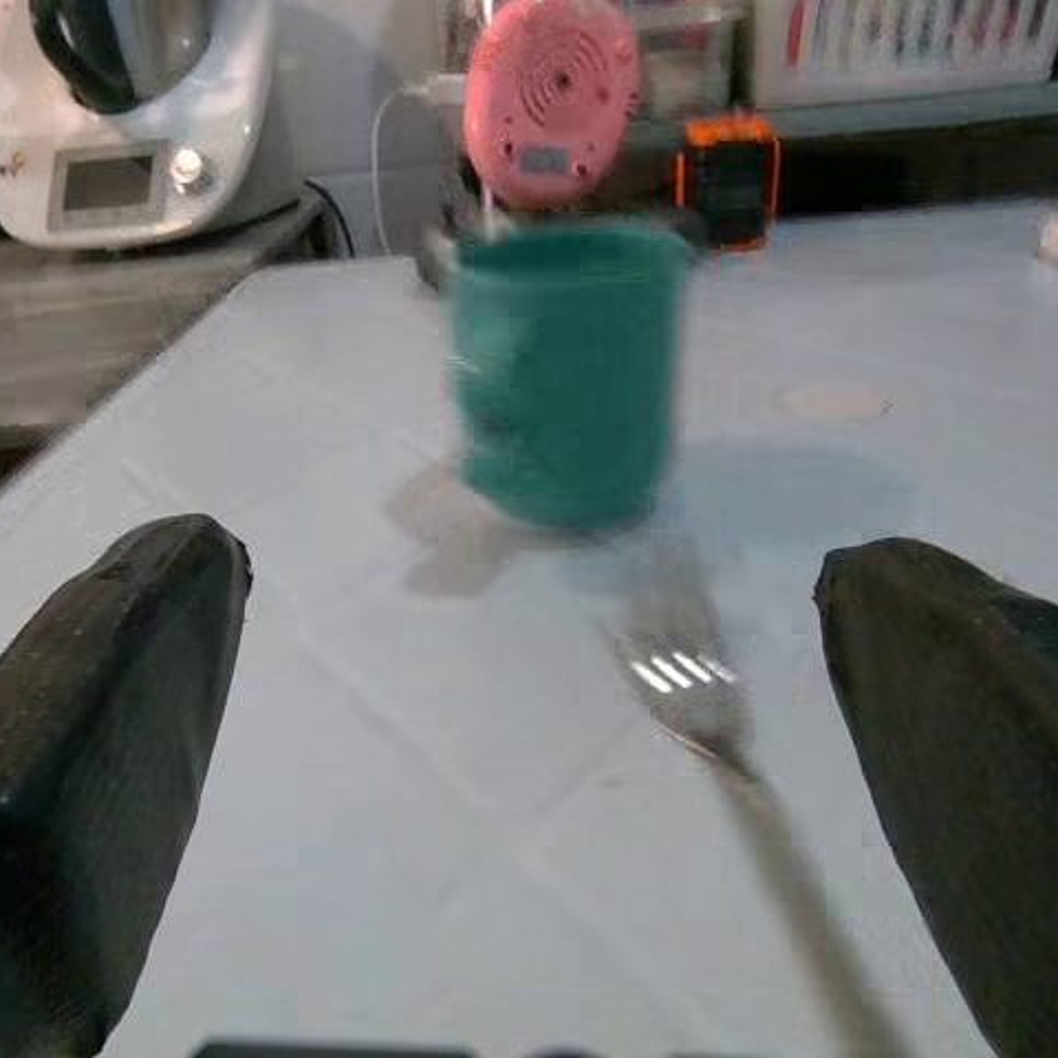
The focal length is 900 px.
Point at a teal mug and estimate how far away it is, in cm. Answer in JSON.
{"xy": [611, 314], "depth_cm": 25.7}
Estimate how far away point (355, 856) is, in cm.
20.3
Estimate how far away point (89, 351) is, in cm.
58.3
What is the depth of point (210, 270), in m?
0.756
